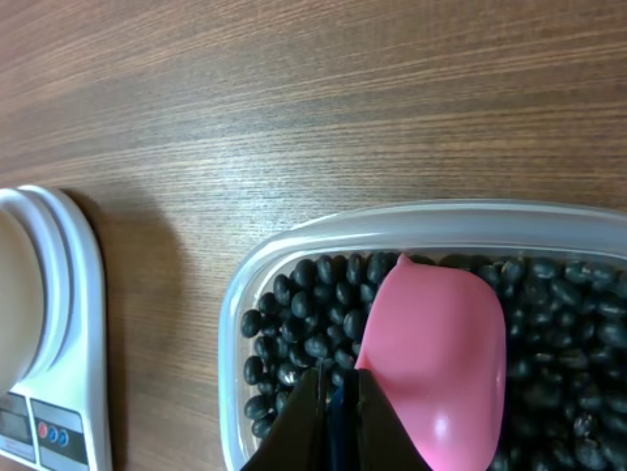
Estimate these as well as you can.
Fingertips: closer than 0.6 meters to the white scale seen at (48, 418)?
yes
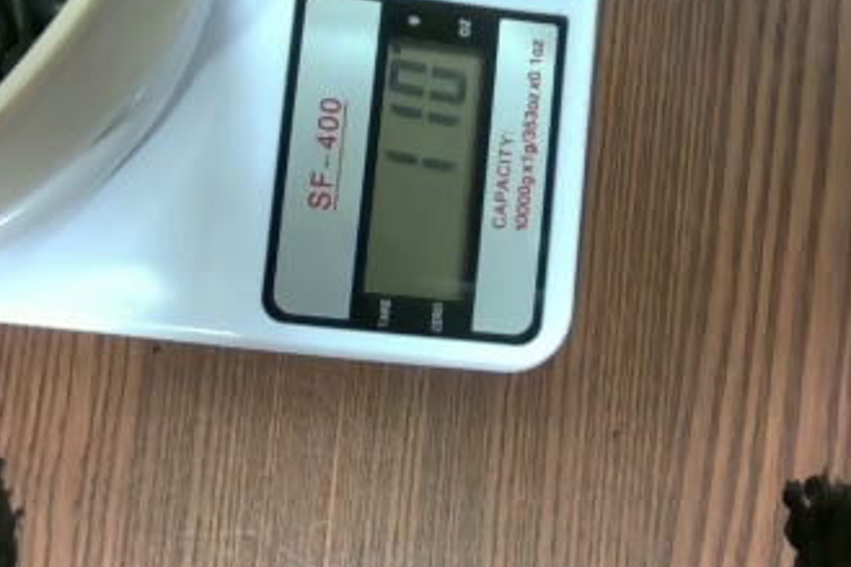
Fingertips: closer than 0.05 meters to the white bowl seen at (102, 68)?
no
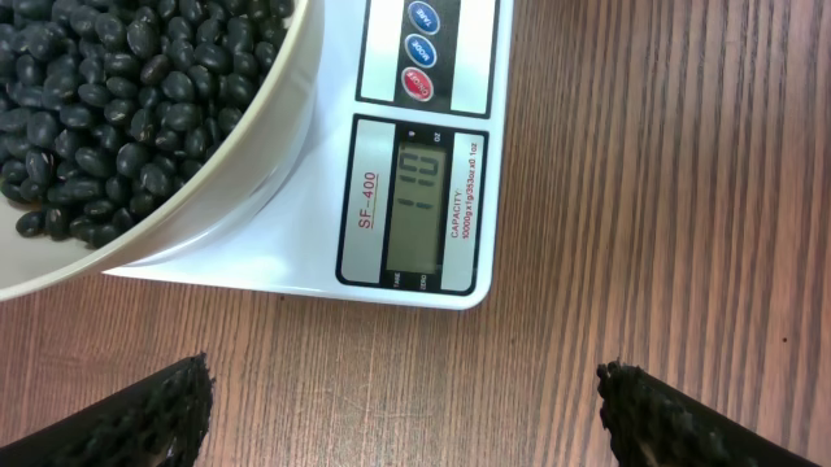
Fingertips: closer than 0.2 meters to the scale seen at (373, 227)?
yes
